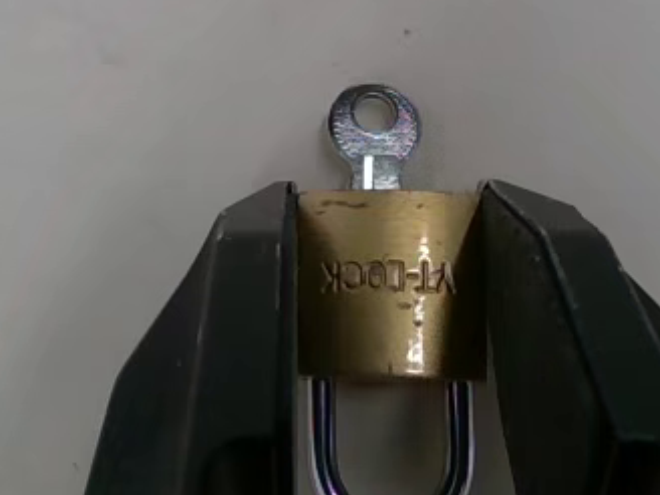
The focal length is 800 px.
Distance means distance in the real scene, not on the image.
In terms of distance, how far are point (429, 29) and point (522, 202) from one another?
0.038 meters

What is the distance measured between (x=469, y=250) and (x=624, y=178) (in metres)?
0.030

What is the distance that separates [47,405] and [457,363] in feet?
0.166

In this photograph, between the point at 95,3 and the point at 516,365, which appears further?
the point at 95,3

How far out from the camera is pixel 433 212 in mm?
93

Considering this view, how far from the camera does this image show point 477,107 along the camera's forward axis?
0.366 feet

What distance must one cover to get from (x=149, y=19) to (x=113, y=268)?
0.038 meters

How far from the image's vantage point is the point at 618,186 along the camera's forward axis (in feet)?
0.356

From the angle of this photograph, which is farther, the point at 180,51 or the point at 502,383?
the point at 180,51

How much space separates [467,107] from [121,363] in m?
0.058

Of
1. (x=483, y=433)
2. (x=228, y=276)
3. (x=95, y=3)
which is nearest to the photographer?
(x=228, y=276)

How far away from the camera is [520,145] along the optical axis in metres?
0.110

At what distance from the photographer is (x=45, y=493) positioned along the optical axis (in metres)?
0.098

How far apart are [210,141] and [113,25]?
24 mm

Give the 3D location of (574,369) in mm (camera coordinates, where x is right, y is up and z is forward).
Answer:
(20, -10, 68)

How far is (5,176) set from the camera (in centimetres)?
10.8

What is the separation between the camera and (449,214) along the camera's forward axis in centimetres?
9.3

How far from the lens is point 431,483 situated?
0.094 meters

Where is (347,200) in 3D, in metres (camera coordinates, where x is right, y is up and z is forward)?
(0.002, 0.006, 0.093)

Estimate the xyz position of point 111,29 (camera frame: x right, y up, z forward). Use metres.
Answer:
(-0.032, 0.032, 0.114)

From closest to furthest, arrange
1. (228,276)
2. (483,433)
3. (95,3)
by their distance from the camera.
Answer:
(228,276) < (483,433) < (95,3)

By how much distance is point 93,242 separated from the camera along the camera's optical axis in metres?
0.106
